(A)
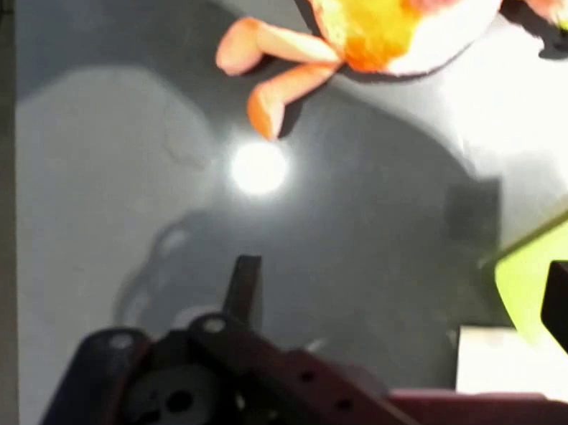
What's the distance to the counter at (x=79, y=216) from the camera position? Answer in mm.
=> Somewhere near 391 mm.
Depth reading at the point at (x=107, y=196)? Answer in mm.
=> Approximately 383 mm.
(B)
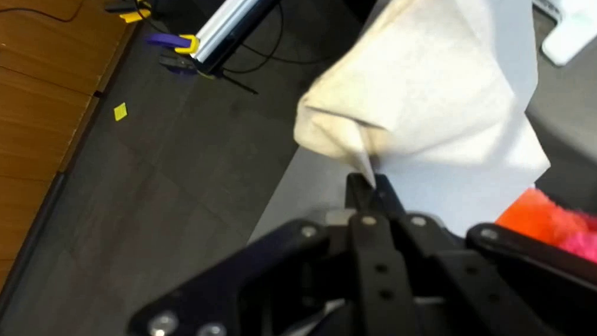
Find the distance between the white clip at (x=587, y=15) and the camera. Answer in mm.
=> 374 mm, roughly.
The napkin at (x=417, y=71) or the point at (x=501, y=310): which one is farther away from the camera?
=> The napkin at (x=417, y=71) is the farther one.
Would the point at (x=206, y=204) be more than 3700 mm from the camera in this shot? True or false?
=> false
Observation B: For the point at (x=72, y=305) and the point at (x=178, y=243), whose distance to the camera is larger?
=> The point at (x=72, y=305) is farther.
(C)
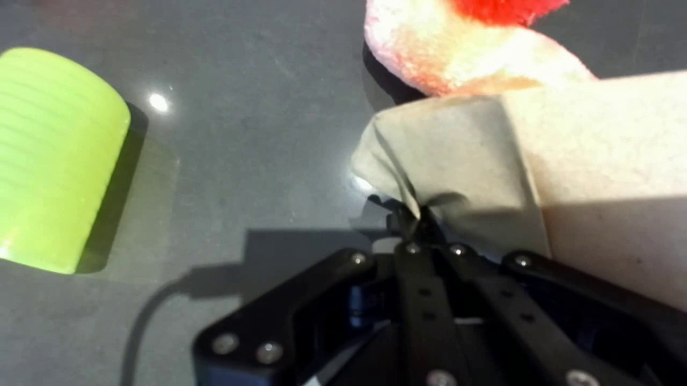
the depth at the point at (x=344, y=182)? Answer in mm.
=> It's 210 mm away.
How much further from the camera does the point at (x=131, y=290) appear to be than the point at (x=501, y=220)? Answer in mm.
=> The point at (x=131, y=290) is farther by 64 mm.
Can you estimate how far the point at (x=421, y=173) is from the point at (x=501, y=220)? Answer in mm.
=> My estimate is 33 mm.
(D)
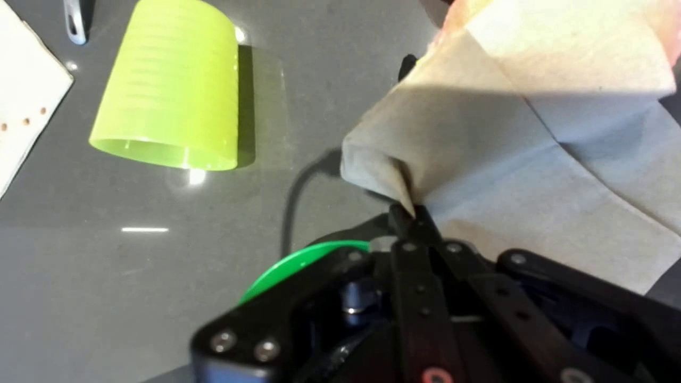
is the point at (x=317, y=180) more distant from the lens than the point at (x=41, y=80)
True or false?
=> false
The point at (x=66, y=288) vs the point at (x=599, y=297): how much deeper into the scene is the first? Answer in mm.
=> Depth difference is 203 mm.
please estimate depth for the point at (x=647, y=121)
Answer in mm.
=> Estimated at 167 mm.
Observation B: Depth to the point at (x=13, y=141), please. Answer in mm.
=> I'd estimate 2001 mm.
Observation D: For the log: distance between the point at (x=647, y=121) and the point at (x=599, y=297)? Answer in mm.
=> Around 108 mm, point to point.
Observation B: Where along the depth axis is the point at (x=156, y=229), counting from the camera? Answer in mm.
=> Depth: 1884 mm.
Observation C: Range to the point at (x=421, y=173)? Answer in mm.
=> About 148 mm from the camera.
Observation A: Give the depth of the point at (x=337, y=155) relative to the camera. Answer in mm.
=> 334 mm from the camera.
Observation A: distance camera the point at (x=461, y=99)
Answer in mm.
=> Around 310 mm.
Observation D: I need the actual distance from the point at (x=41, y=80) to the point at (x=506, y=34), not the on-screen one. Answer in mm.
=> Estimated: 347 mm.
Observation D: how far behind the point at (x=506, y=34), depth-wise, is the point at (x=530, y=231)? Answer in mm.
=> By about 32 mm.
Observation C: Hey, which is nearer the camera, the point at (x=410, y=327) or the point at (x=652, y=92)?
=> The point at (x=410, y=327) is in front.
